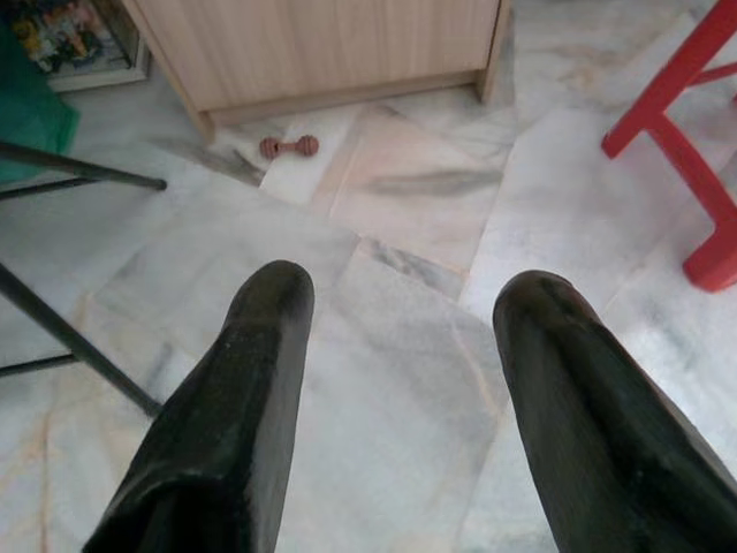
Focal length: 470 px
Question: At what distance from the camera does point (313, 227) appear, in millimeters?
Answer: ~854 mm

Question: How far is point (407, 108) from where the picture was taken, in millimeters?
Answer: ~959 mm

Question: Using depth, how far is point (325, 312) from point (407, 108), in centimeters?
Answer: ~46.7 cm

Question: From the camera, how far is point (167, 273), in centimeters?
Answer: ~83.2 cm

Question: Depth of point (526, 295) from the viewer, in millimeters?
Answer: ~93 mm

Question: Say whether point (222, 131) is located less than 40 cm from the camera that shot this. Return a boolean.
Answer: false

